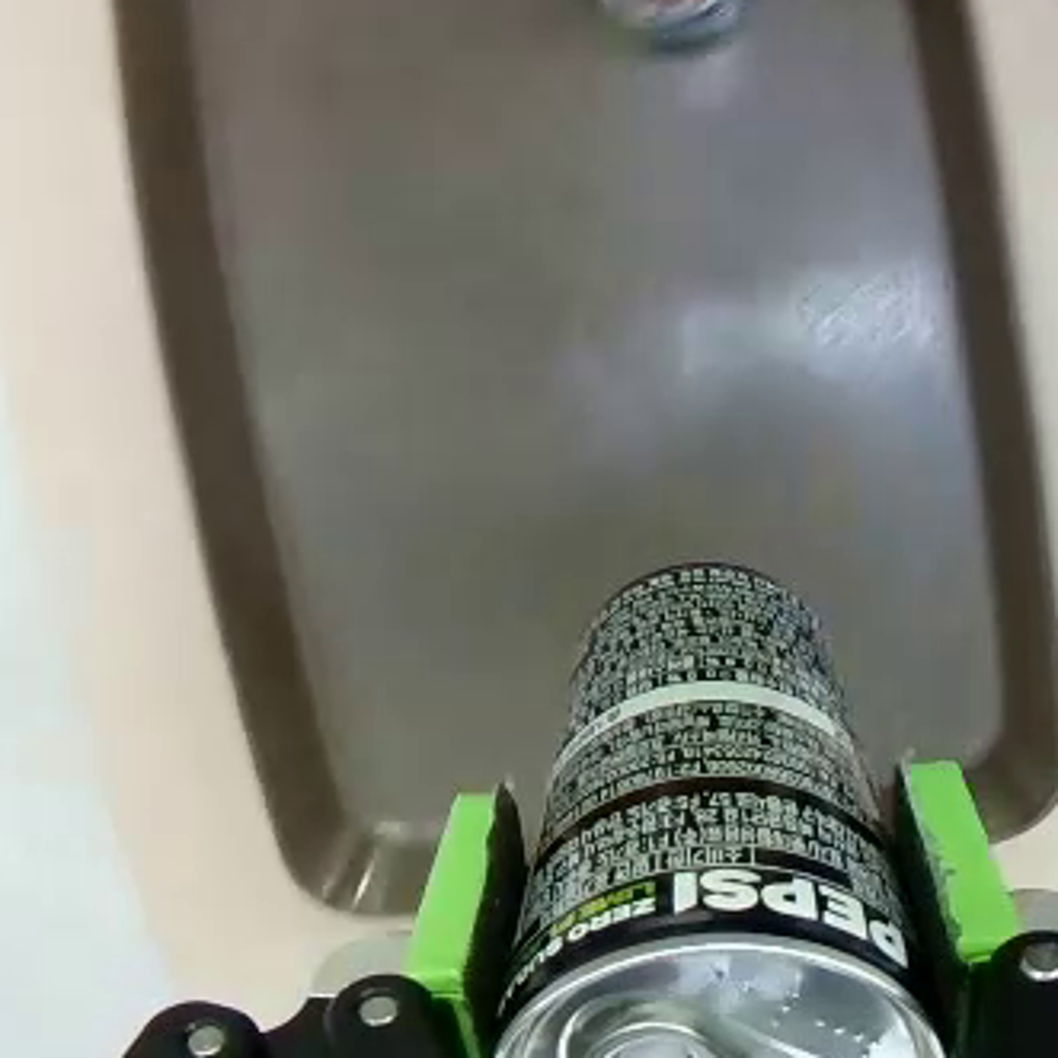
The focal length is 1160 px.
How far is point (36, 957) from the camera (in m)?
0.469
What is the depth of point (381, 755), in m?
0.421
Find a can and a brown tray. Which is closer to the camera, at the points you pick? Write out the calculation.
Can: pixel (723, 1050), depth ≈ 9.9 cm
Brown tray: pixel (544, 314), depth ≈ 38.4 cm
Compare the depths: 9.9 < 38.4
Answer: can
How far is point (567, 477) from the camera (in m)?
0.393
